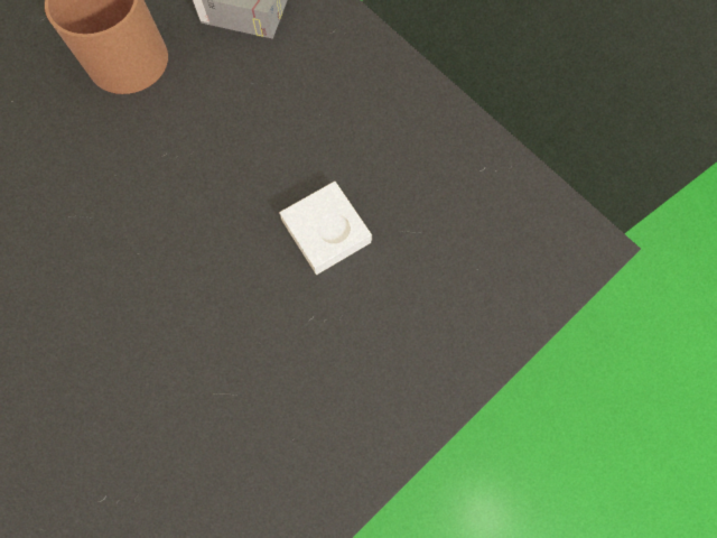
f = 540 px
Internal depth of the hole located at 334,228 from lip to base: 0.6 cm
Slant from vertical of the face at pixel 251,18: 0°
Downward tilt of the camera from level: 72°
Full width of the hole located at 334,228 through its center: 2.9 cm
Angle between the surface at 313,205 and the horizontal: 0°
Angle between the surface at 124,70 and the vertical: 0°
